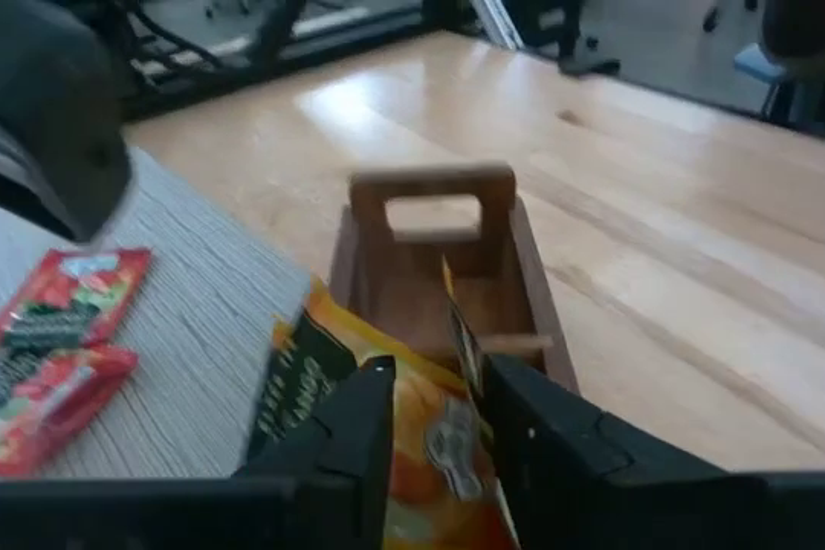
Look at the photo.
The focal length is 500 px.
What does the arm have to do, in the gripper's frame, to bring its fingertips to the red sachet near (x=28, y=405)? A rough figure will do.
0.16 m to the left, 0.06 m down and 0.08 m forward from the fingertips.

